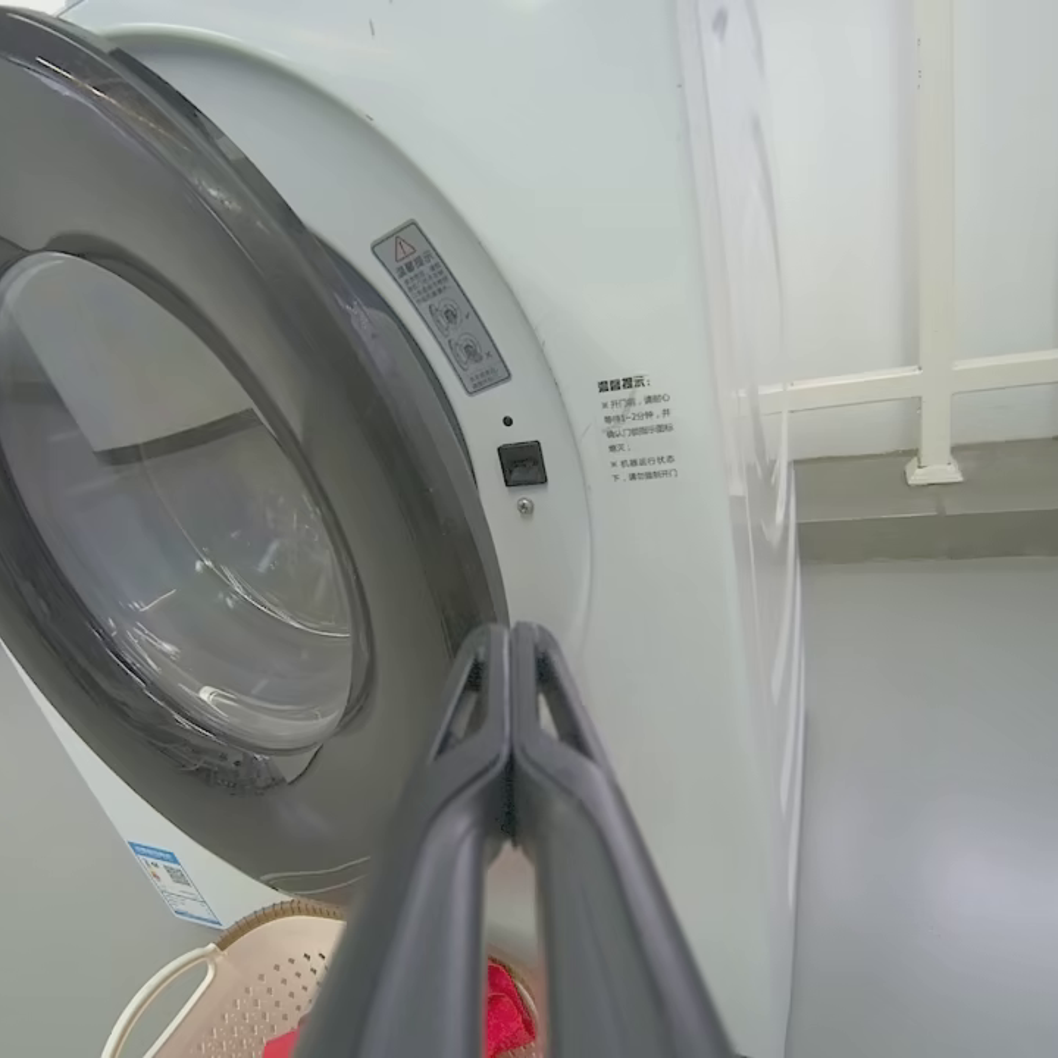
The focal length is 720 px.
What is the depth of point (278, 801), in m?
0.45
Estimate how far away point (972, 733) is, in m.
0.69
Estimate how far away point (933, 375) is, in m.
0.97
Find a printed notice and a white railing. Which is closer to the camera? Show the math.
Printed notice: pixel (635, 406), depth ≈ 29.9 cm
White railing: pixel (948, 372), depth ≈ 96.0 cm
Depths: 29.9 < 96.0
Closer: printed notice
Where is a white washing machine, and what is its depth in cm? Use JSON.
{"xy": [360, 174], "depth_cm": 31.8}
